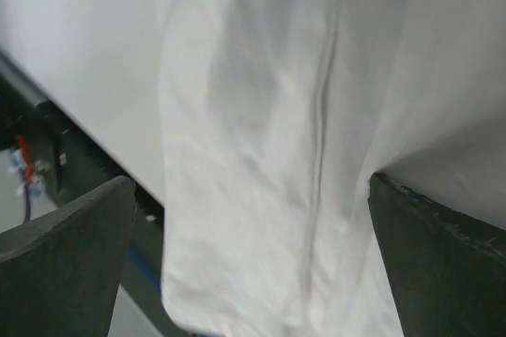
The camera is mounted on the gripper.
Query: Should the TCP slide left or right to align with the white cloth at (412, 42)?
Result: right
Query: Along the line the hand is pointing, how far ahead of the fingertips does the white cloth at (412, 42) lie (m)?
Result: 0.017
